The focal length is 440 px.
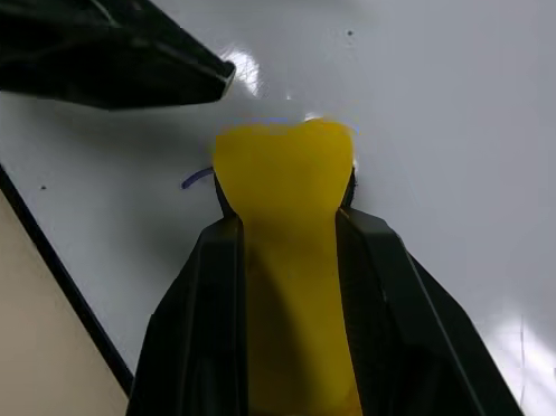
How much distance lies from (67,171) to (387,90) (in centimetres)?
9.8

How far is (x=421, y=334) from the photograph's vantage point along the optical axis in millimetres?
64

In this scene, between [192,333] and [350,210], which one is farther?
[350,210]

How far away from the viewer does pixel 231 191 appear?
98 mm

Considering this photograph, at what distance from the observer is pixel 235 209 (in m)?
0.097

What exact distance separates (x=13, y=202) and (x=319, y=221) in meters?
0.092

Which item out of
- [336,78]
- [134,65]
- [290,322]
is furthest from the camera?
[336,78]

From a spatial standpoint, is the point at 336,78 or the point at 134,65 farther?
the point at 336,78

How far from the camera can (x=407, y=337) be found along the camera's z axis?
0.208 ft

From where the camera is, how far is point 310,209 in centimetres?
9.8

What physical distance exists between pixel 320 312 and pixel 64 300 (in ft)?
0.243

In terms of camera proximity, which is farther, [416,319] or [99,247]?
[99,247]

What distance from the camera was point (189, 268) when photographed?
2.92 inches

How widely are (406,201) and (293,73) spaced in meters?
0.049

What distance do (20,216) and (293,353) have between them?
0.294 feet

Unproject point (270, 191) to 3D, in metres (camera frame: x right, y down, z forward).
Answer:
(-0.002, -0.004, 0.098)

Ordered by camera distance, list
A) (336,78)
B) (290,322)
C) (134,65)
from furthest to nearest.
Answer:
1. (336,78)
2. (290,322)
3. (134,65)

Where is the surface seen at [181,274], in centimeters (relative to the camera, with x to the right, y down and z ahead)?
(-1.6, 1.1, 7.3)

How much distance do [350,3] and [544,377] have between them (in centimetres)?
11.2

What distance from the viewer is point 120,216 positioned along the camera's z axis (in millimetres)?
125

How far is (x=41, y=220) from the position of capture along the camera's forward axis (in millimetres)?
125

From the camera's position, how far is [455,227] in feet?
0.396

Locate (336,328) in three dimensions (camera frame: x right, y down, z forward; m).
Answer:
(0.012, 0.025, 0.094)
